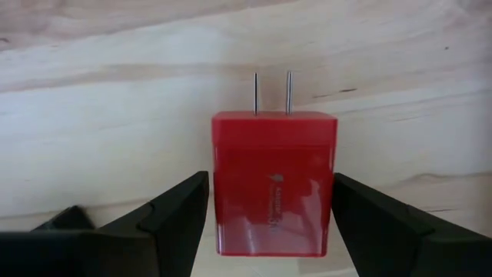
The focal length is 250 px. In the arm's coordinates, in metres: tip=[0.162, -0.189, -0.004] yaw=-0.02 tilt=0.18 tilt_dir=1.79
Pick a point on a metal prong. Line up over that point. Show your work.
Metal prong: pixel (289, 72)
Where the gripper would land: (270, 181)
Gap right in the picture ≈ 0.009 m
Gap up in the picture ≈ 0.047 m
Picture right, in the arm's axes = (cos(yaw), sin(yaw)) = (cos(-0.02), sin(-0.02)) = (1.000, -0.020)
Picture up, in the arm's axes = (-sin(yaw), cos(yaw)) = (0.020, 1.000)
Move = gap right × picture right + gap up × picture up = 0.009 × (1.000, -0.020) + 0.047 × (0.020, 1.000) = (0.010, 0.047) m
Goal = tip + move = (0.162, -0.189) + (0.010, 0.047) = (0.172, -0.142) m
Distance to move = √(0.010² + 0.047²) = 0.048 m
Lined up already (within 0.02 m)? 0.048 ≥ 0.02, so no
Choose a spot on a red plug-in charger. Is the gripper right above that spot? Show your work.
Red plug-in charger: pixel (274, 145)
Where the gripper would land: (270, 181)
Gap right in the picture ≈ 0.001 m
Gap up in the picture ≈ 0.020 m
Picture right, in the arm's axes = (cos(yaw), sin(yaw)) = (cos(-0.02), sin(-0.02)) = (1.000, -0.020)
Picture up, in the arm's axes = (-sin(yaw), cos(yaw)) = (0.020, 1.000)
Move = gap right × picture right + gap up × picture up = 0.001 × (1.000, -0.020) + 0.020 × (0.020, 1.000) = (0.001, 0.020) m
Goal = tip + move = (0.162, -0.189) + (0.001, 0.020) = (0.163, -0.169) m
Distance to move = √(0.001² + 0.020²) = 0.02002 m
Lined up (within 0.02 m)? 0.02002 ≥ 0.02, so no
